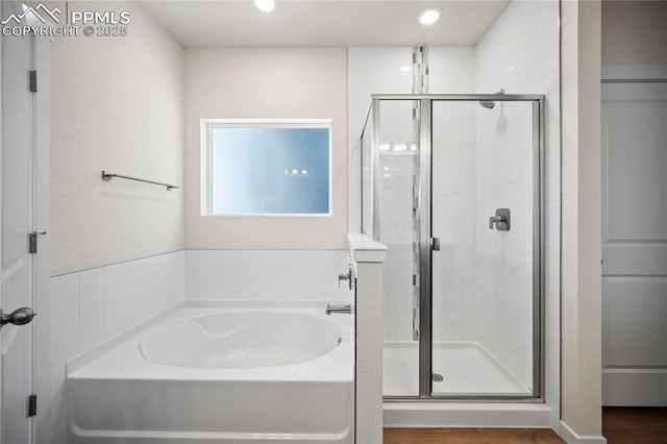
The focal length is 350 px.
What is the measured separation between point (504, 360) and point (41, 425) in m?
2.42

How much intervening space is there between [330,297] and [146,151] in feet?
5.64

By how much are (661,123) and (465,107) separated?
3.88ft

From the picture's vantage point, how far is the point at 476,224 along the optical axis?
2203mm

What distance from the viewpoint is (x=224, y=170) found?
3061 mm

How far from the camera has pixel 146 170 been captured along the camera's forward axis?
2328mm

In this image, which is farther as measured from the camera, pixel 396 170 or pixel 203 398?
pixel 396 170

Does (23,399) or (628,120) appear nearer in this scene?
(23,399)

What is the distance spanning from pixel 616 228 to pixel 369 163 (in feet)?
5.10

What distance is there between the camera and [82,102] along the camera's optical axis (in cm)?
176

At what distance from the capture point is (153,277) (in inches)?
95.0

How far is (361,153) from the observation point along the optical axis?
287 cm

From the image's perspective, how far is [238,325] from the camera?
2713 mm

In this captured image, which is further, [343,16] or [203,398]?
[343,16]

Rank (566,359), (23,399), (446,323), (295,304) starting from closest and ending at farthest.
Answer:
(23,399) → (566,359) → (446,323) → (295,304)

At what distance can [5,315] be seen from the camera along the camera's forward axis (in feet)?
4.15

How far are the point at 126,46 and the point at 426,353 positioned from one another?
2.56 m

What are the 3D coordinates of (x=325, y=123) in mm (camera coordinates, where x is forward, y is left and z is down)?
(2934, 65, -819)

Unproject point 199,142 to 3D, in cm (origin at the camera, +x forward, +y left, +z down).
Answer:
(292, 111, -66)

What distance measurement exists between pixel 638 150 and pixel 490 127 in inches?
34.4

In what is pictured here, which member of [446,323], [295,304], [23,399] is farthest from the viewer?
[295,304]

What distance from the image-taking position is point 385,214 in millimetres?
2182

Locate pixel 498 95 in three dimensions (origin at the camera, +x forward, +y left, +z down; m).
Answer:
(2.05, -0.96, -0.74)
